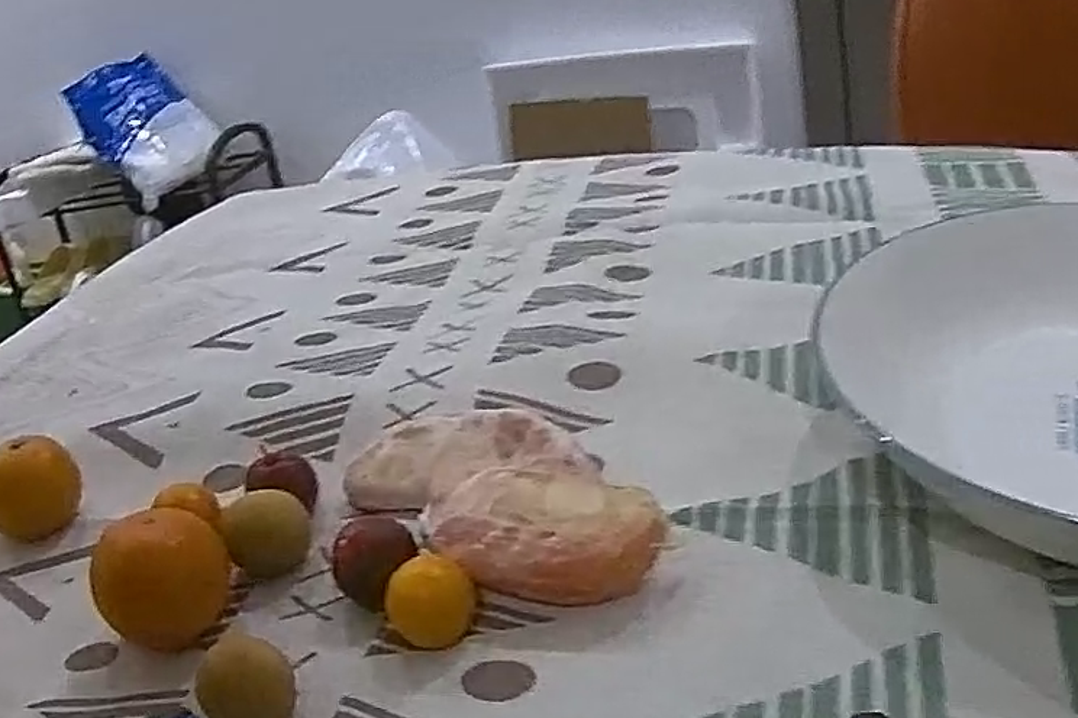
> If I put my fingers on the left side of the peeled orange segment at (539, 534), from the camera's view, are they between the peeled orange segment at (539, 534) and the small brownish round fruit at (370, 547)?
Yes.
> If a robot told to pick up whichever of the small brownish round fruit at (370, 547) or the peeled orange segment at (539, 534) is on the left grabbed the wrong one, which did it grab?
The peeled orange segment.
